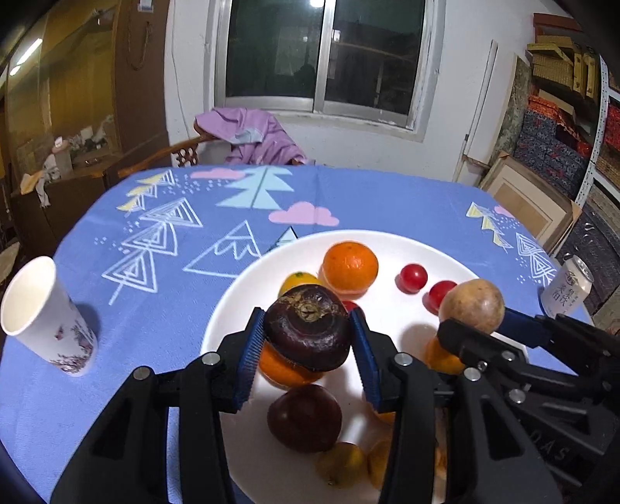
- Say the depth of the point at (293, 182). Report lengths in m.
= 0.361
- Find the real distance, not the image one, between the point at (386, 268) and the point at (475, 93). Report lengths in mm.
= 1415
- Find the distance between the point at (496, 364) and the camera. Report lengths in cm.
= 7.0
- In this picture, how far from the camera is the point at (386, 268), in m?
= 0.227
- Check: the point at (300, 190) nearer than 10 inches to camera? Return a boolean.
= false
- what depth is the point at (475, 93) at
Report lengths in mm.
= 844
